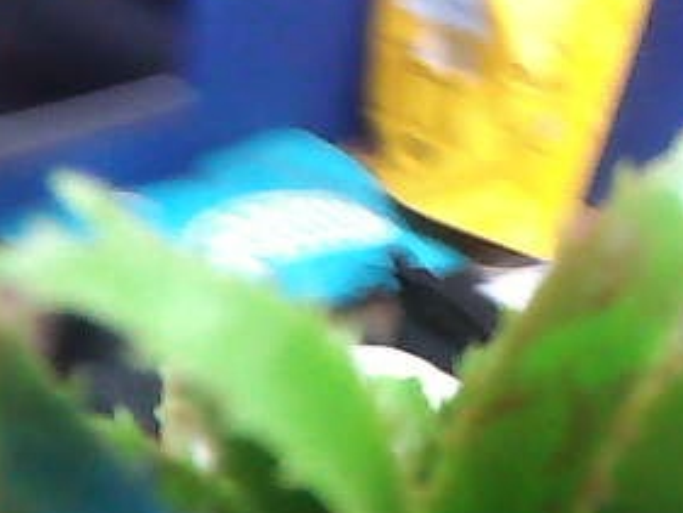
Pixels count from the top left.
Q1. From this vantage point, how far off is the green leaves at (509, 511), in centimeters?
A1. About 8.8cm.

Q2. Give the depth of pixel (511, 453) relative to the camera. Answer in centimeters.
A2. Roughly 8.7cm.

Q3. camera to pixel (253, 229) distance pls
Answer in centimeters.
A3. Somewhere near 59.1cm.

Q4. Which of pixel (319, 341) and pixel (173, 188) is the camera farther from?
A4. That would be pixel (173, 188).

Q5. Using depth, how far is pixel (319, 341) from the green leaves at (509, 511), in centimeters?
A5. They're about 2.1cm apart.

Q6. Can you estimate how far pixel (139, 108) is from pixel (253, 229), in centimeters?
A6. I get 14.4cm.

